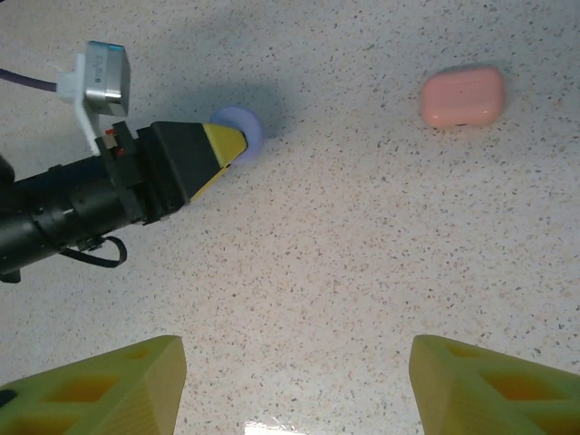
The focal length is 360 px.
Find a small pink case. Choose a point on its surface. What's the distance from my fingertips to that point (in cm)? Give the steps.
Where the fingertips would meet: pixel (296, 352), depth ≈ 9.3 cm
Small pink case: pixel (459, 97), depth ≈ 27.1 cm
Forward = object depth − fingertip depth = 27.1 − 9.3 = 17.8 cm
Right of the fingertips ≈ 12.9 cm
Down from the fingertips ≈ -13.0 cm
Total distance = √(forward² + right² + down²) = √(17.8² + 12.9² + (-13.0)²) = 25.5 cm
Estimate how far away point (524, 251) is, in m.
0.259
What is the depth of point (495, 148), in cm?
27.6
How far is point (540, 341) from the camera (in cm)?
24.7
